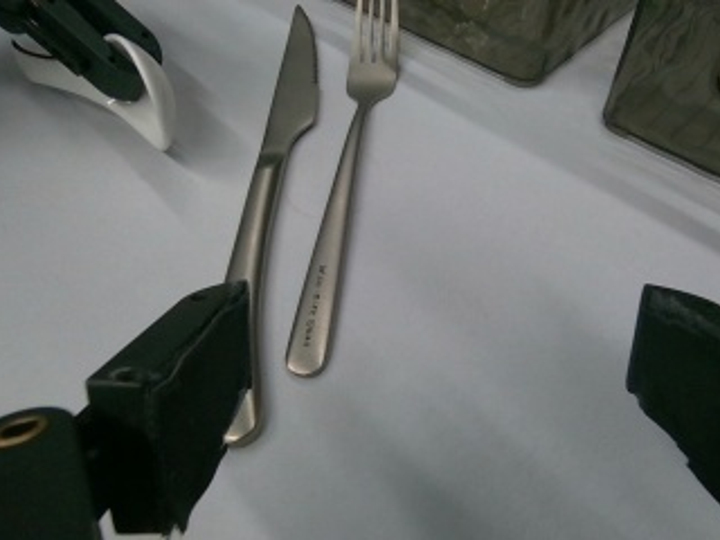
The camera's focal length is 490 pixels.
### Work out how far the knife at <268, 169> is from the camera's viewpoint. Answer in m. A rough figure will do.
Roughly 0.20 metres.

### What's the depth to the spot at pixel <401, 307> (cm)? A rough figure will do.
16 centimetres from the camera.

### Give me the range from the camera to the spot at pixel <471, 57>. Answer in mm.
226 millimetres.

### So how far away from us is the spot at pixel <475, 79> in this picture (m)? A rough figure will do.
Close to 0.22 metres.

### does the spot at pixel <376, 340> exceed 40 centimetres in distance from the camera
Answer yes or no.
no

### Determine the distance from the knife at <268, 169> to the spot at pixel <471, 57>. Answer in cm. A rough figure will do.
I get 11 centimetres.

